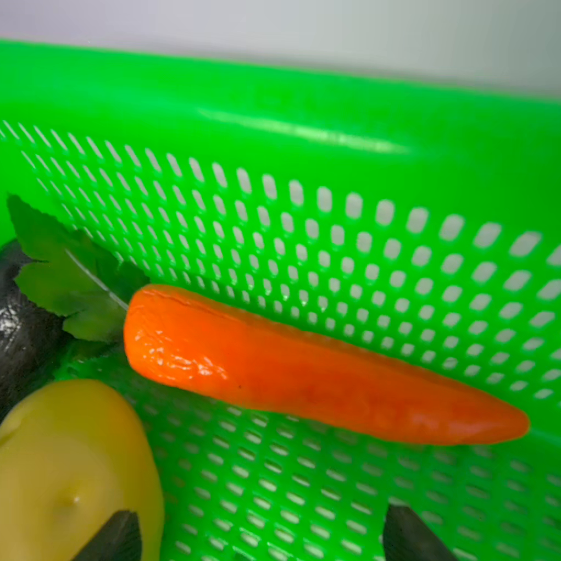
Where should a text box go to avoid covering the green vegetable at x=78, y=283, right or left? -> right
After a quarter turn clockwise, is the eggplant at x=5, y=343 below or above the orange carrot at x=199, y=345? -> above
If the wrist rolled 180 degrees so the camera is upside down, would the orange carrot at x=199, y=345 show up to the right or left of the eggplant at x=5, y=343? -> left
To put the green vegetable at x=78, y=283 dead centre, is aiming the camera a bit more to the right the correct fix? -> no
